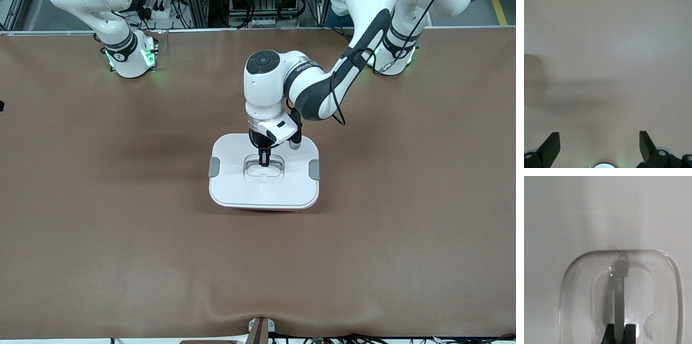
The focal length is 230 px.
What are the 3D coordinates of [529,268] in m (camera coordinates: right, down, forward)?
(-0.056, 0.006, 0.171)

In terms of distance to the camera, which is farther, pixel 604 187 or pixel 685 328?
pixel 685 328

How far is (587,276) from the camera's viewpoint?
7.04 inches

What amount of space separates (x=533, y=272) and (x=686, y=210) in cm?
12.5

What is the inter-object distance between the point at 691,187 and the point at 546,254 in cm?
12.2

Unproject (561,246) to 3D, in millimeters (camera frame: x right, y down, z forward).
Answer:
(-33, -10, 170)

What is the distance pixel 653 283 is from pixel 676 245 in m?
0.036

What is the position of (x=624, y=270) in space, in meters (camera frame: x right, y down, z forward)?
(0.013, 0.008, 0.174)

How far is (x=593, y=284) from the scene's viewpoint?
0.180 m

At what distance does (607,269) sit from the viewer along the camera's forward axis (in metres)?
0.179

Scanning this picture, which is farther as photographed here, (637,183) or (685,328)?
(685,328)

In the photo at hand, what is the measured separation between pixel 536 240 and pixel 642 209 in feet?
0.265

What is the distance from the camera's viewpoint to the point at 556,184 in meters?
0.163

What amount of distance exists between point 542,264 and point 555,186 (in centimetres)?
5.6

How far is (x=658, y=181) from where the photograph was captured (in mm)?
169

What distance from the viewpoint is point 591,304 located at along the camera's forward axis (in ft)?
0.597

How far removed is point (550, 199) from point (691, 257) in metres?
0.118

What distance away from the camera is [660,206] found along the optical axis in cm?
17.2

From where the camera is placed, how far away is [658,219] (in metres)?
0.174

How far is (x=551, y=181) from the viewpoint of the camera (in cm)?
16.2
